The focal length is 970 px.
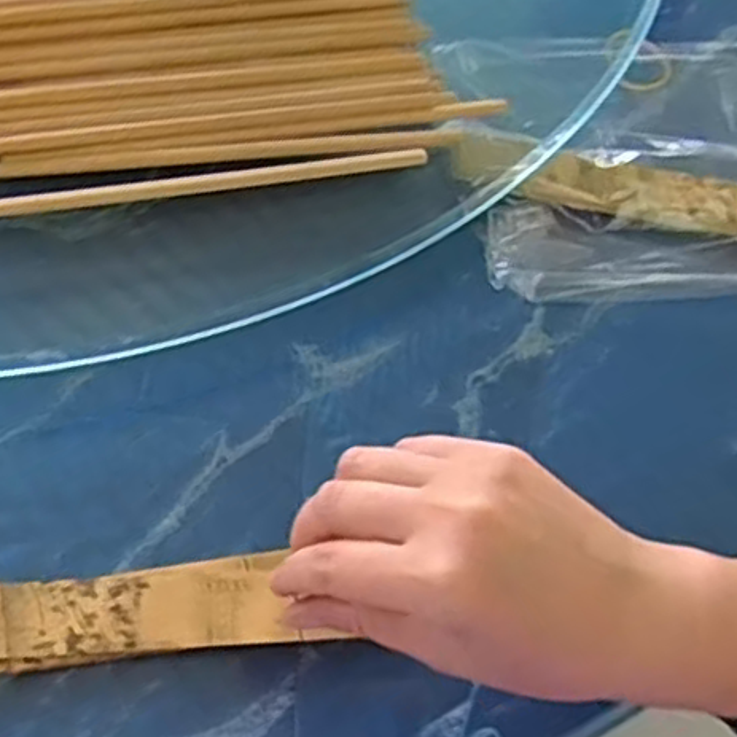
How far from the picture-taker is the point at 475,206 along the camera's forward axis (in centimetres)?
50.5

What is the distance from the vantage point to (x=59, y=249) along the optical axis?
461mm

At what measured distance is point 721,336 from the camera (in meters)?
0.518

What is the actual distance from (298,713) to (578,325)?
0.243m

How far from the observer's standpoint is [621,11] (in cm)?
62.1

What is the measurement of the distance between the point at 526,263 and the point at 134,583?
255 millimetres

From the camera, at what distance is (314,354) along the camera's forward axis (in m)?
0.465

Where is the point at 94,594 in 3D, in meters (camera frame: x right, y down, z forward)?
(-0.110, 0.091, 0.368)

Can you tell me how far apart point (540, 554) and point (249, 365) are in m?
0.195

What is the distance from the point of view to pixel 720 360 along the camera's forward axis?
516mm

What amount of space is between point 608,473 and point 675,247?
13.9 cm

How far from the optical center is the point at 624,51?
0.577 meters

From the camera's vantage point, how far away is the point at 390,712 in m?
0.389

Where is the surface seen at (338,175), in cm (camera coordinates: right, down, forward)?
(-1.8, -9.6, 49.8)

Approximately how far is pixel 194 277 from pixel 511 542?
24.0 cm

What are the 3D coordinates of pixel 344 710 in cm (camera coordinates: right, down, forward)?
(-1.1, 14.0, 38.4)

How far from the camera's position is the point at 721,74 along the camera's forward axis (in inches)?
24.06
